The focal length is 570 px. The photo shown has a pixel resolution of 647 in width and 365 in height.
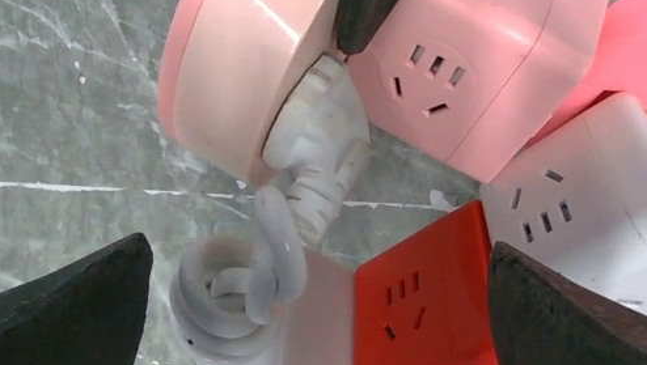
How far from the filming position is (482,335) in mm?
163

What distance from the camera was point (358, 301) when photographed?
0.21 m

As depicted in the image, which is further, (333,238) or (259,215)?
(333,238)

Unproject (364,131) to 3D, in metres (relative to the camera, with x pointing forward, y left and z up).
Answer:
(0.146, -0.011, 0.013)

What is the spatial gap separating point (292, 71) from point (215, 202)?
0.25 m

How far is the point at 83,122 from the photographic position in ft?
1.20

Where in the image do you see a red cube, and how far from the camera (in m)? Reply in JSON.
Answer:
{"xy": [430, 325], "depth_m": 0.179}

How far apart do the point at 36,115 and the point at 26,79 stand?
24 mm

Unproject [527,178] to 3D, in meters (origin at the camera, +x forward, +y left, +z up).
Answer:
(0.176, -0.064, 0.001)

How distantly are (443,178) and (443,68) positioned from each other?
21.3 centimetres

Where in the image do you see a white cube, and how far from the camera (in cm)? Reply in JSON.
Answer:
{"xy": [626, 220], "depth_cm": 14.5}

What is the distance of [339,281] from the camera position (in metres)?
0.21

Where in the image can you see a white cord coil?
(240, 285)

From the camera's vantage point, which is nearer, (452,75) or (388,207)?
(452,75)

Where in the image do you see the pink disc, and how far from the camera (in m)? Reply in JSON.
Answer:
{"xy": [240, 24], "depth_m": 0.120}

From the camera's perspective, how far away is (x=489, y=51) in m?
0.15

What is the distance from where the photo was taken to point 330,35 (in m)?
0.14

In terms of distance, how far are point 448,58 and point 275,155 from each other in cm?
5.5

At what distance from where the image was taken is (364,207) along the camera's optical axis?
362mm

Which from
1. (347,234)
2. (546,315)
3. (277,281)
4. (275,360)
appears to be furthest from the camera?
(347,234)

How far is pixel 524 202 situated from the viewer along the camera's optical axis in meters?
0.17
